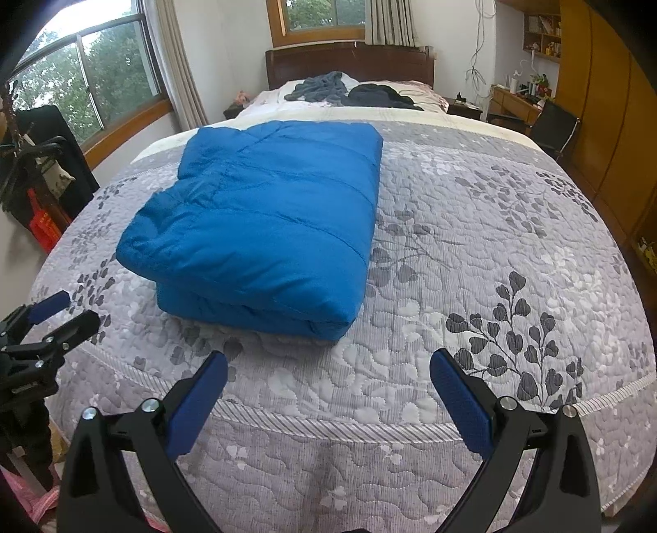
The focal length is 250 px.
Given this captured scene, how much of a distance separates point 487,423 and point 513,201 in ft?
1.312

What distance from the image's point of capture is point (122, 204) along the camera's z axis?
44.7cm

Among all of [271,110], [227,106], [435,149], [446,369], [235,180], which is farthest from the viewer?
[227,106]

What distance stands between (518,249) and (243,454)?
0.382m

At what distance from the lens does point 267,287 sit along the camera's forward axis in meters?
0.160

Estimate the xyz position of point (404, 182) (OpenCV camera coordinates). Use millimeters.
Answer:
(116, -149, 355)

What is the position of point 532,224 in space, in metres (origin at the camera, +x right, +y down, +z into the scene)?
(0.310, -0.084, 0.284)

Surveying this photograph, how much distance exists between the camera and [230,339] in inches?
8.98

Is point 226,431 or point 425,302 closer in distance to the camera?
point 226,431

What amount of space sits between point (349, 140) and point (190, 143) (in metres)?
0.193

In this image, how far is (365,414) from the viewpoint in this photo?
7.15 inches

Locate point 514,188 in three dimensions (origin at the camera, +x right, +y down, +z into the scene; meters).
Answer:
(0.329, -0.161, 0.337)

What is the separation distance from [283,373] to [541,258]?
13.62 inches

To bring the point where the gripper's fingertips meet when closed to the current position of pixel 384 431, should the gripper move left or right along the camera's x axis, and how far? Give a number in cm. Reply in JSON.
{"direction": "right", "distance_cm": 4.4}

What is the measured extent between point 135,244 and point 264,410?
0.590 ft

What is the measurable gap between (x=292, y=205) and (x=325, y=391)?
0.498 feet

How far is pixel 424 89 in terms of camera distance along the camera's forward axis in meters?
1.779

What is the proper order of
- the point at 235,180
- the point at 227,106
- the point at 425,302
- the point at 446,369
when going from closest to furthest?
the point at 446,369 → the point at 235,180 → the point at 425,302 → the point at 227,106

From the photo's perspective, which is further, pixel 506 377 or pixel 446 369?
pixel 506 377

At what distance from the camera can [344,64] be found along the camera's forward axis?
1.899m

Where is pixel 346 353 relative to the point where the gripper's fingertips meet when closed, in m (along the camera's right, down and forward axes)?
(0.014, 0.028, 0.083)

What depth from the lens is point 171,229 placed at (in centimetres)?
17.4

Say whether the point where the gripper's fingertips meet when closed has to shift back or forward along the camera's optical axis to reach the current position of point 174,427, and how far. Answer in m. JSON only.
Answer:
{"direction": "back", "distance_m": 0.071}

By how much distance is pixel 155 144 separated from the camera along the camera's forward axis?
0.741 metres

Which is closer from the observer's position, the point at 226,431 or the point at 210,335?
the point at 226,431

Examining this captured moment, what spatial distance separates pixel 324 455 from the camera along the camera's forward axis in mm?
165

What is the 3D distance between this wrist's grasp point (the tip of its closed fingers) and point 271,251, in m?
0.076
